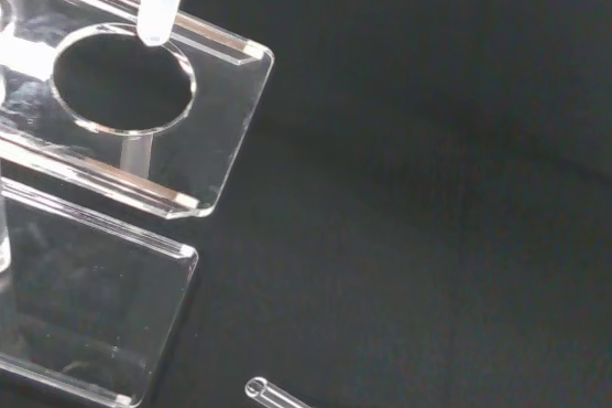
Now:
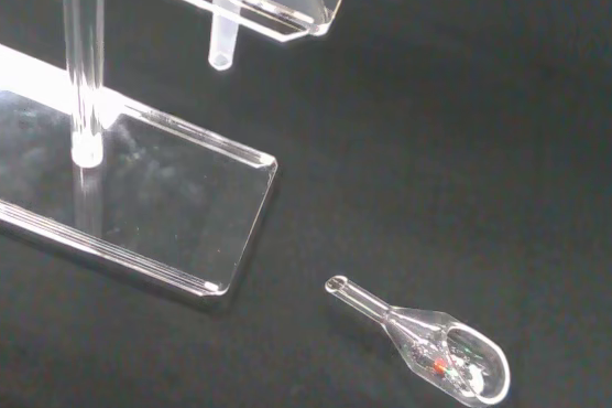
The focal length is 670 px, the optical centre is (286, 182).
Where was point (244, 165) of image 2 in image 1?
[164, 257]
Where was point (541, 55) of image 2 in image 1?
[468, 122]
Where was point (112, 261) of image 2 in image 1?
[18, 375]
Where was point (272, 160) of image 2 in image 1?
[192, 251]
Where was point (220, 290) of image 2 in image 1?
[133, 403]
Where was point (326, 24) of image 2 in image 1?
[210, 208]
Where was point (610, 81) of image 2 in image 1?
[536, 147]
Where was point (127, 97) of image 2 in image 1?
[37, 190]
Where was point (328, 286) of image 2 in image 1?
[248, 389]
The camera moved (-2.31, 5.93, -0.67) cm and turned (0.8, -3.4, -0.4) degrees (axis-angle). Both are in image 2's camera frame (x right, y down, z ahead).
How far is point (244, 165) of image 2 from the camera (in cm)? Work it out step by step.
Match in image 1: (164, 257)
Lens distortion: small
Without the rotation = (164, 257) rotated by (-0.8, 3.4, 0.4) degrees = (204, 265)
Shift in y = 265 − 165 = 100 px
Pixels from centre = 265 − 182 = 83 px
Depth = (focal length × move down − pixels from centre × move ahead) / shift = (670 × 5.93 − 83 × (-0.67)) / 100 = (3973.1 − (-55.61)) / 100 = 4028.71 / 100 = 40.3 cm
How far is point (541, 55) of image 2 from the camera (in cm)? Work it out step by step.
Match in image 1: (468, 122)
Lens distortion: small
Without the rotation = (468, 122) rotated by (-0.8, 3.4, 0.4) degrees = (512, 132)
Shift in y = 132 − 55 = 77 px
Pixels from centre = 132 − 182 = -50 px
Depth = (focal length × move down − pixels from centre × move ahead) / shift = (670 × 5.93 − (-50) × (-0.67)) / 77 = (3973.1 − 33.5) / 77 = 3939.6 / 77 = 51.2 cm
